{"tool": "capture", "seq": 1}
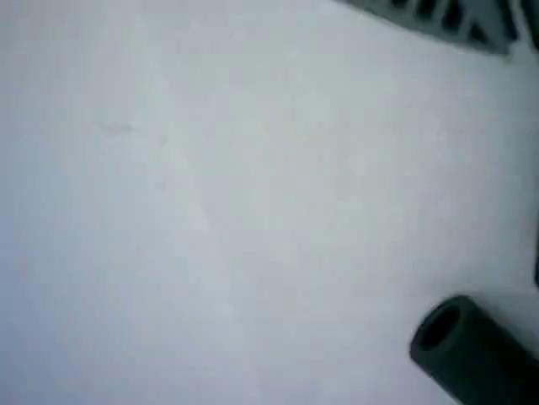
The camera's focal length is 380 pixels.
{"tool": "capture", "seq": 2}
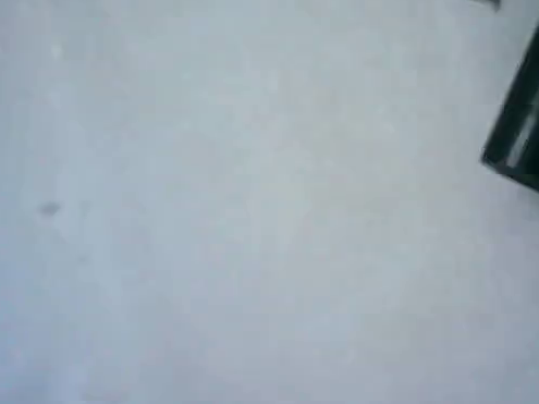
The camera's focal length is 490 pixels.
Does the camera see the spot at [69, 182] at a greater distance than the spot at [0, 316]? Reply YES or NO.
NO

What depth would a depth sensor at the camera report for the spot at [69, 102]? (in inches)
Approximately 9 in

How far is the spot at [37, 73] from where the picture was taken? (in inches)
Approximately 9 in

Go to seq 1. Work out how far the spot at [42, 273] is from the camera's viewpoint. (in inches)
Approximately 7 in

